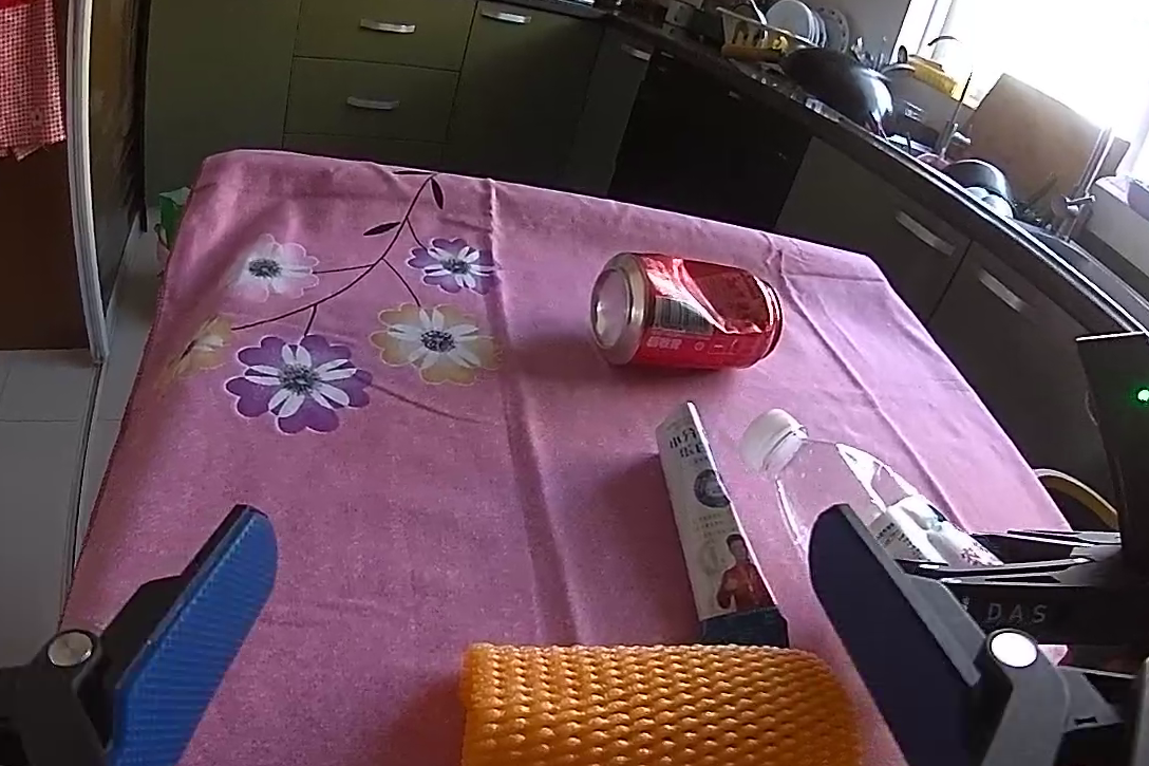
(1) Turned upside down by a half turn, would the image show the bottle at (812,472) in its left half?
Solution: yes
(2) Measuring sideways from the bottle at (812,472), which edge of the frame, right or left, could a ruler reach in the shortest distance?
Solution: right
